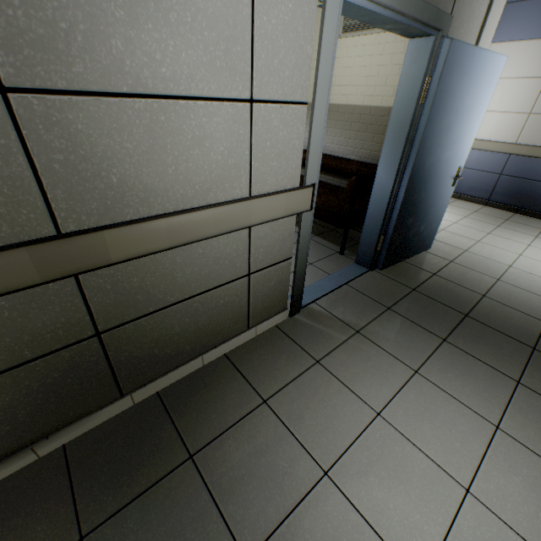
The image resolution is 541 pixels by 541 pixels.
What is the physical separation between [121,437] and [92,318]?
73cm

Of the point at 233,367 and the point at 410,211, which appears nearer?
the point at 233,367

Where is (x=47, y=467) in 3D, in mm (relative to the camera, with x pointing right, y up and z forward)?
(-1121, -993, 1361)

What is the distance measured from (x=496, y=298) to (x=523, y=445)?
64.7 inches

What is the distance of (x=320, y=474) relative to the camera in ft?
4.56

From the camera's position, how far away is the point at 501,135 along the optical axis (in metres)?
4.94

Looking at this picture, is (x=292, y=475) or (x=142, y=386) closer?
(x=292, y=475)

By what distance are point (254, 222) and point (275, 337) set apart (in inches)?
39.8

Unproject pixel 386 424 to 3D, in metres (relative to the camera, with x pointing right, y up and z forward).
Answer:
(0.70, -0.93, 1.62)

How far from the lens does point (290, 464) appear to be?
4.66ft

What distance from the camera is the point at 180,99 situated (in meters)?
1.11

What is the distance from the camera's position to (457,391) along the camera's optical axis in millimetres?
1833

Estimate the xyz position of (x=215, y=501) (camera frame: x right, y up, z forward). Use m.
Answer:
(-0.26, -1.09, 1.28)

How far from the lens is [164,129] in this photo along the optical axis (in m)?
1.12

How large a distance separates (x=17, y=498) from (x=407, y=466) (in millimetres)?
1910

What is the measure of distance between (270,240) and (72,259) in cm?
111

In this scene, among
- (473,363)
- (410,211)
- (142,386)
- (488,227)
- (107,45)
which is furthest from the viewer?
(488,227)

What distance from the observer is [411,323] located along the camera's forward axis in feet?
7.84

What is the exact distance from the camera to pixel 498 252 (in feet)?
12.1

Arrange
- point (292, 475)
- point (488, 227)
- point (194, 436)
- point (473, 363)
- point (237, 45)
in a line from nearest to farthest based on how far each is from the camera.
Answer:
point (237, 45)
point (292, 475)
point (194, 436)
point (473, 363)
point (488, 227)

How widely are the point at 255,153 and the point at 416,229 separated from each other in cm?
241

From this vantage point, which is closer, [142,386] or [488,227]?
[142,386]

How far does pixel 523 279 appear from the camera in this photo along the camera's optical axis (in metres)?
3.11
